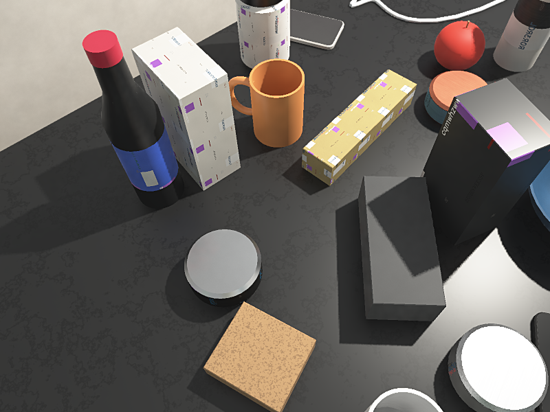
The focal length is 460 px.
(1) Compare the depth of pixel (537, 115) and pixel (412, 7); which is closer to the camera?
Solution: Pixel (537, 115).
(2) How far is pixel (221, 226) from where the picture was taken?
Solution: ~56.7 centimeters.
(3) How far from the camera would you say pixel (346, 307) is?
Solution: ~51.0 centimeters.
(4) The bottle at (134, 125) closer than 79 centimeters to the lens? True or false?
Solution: True.
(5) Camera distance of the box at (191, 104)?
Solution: ~47.3 centimeters.
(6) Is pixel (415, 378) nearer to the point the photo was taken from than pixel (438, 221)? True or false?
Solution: True.
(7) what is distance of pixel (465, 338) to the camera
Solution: ~45.5 centimeters.
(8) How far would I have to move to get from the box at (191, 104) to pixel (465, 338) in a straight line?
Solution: ~36.0 centimeters.
